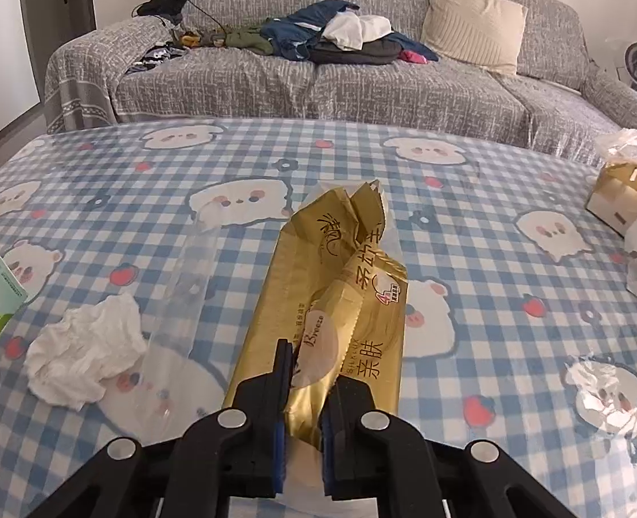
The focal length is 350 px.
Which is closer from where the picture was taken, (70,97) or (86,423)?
(86,423)

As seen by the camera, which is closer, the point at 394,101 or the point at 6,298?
the point at 6,298

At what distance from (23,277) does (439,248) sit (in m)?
0.39

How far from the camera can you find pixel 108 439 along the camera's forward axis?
166 mm

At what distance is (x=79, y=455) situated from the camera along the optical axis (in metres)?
0.15

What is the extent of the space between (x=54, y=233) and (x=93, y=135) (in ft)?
0.86

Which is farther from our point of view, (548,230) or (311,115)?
(311,115)

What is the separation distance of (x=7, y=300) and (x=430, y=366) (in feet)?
0.92

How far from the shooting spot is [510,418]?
0.19 m

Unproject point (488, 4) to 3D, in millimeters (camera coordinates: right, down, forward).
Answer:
(712, -1050, 1055)

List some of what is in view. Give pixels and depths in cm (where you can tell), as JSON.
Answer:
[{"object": "grey sofa", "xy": [355, 86], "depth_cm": 88.3}, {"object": "clear wrapper", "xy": [183, 304]}, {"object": "small cardboard box", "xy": [622, 195]}, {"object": "gold tissue packet", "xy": [338, 292], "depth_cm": 11.9}]

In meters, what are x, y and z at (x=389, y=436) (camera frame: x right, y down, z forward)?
(0.016, 0.039, 0.069)

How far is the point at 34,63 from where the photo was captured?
1883 millimetres

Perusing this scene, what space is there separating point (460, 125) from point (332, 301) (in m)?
1.00

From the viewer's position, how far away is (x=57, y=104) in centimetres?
86.6

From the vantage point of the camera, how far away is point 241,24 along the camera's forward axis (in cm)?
121.7

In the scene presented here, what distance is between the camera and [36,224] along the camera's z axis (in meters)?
0.30

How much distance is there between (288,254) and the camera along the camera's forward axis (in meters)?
0.20
